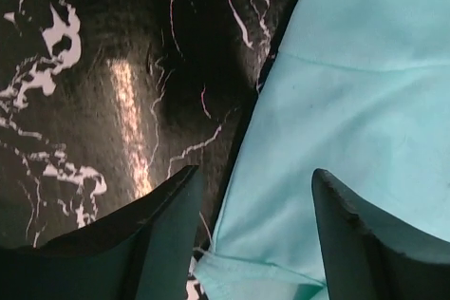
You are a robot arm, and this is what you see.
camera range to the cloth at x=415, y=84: 0.20 m
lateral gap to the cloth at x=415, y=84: 0.09 m right
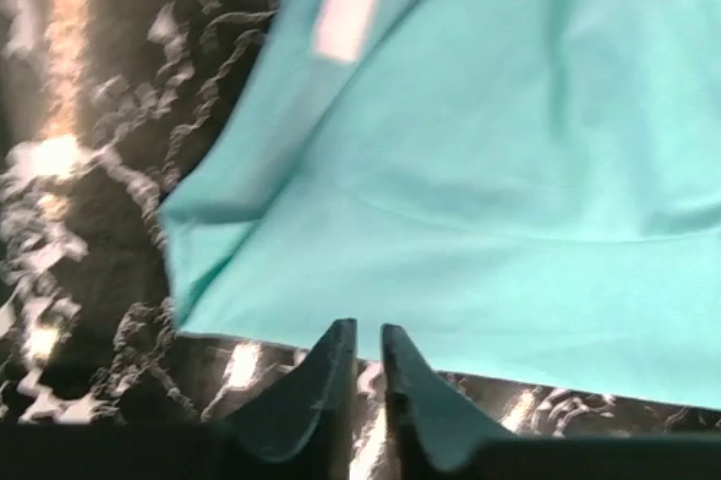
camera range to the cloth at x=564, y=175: 0.22 m
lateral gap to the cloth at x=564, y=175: 0.07 m right
